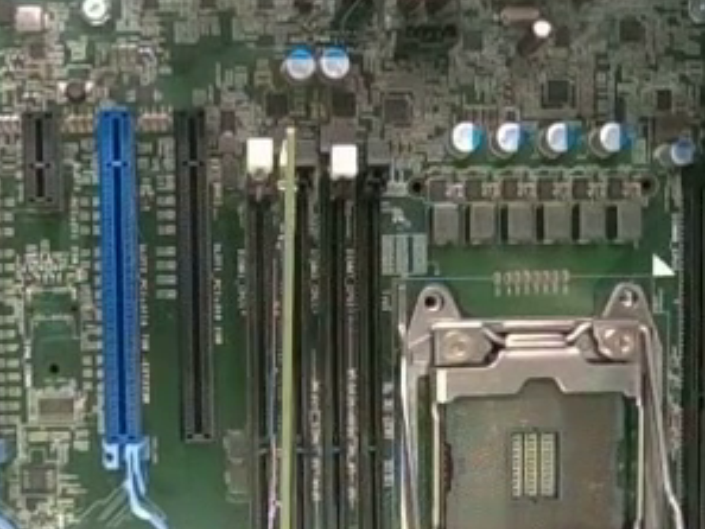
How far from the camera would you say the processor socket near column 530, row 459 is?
10.6 inches
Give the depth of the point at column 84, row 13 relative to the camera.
10.1 inches
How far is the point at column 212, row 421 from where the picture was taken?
10.1 inches
